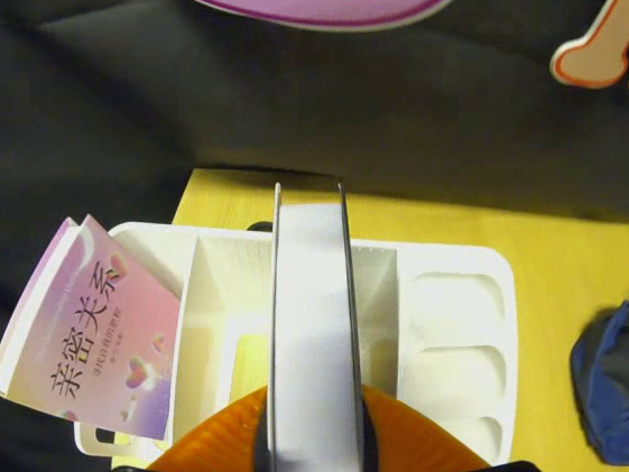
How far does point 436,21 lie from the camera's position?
0.786 feet

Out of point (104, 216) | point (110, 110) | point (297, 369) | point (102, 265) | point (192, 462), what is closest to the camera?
point (192, 462)

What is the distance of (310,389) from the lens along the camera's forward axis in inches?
4.40

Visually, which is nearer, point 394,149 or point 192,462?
point 192,462

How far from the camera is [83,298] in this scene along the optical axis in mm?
201

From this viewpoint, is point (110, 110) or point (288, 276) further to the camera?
point (110, 110)

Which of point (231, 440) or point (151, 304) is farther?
point (151, 304)

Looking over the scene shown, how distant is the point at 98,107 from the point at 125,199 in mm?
181

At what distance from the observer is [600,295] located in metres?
0.475

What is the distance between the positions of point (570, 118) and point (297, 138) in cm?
33.3

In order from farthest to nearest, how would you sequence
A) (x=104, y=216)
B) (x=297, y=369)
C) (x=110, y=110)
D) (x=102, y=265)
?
(x=104, y=216) → (x=110, y=110) → (x=102, y=265) → (x=297, y=369)

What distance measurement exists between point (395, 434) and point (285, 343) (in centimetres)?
5.4

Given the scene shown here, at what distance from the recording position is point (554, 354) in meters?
0.422

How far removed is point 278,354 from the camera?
0.400 ft

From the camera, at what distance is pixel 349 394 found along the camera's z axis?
0.110 m

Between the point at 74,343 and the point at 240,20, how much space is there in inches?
12.18

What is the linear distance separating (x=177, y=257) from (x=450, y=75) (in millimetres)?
321

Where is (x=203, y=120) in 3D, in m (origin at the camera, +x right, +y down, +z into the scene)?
(-0.124, -0.146, 0.368)

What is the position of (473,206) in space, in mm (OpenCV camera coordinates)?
(262, -54, 547)

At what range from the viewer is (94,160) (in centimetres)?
37.7

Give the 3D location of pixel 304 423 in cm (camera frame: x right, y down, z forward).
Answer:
(-0.3, 6.9, 10.2)

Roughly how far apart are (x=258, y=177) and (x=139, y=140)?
186 mm

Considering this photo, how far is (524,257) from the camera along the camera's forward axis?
513mm
